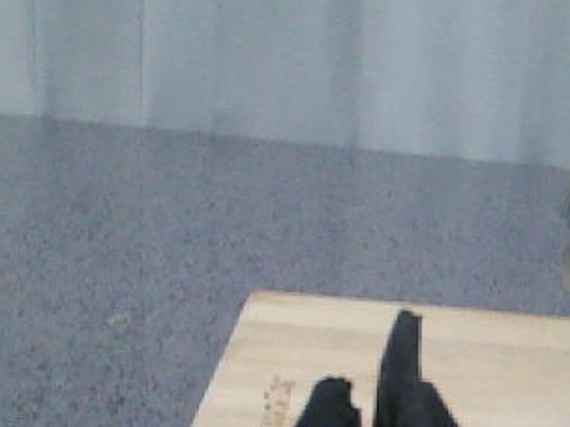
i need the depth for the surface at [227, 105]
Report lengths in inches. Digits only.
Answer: 31.3
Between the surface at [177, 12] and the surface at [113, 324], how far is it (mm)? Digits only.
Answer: 415
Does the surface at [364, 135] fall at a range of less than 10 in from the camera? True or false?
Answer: False.
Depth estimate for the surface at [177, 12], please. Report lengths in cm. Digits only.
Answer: 77.5
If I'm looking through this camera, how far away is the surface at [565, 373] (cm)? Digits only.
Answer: 35.4
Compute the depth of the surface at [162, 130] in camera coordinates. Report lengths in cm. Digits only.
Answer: 81.3
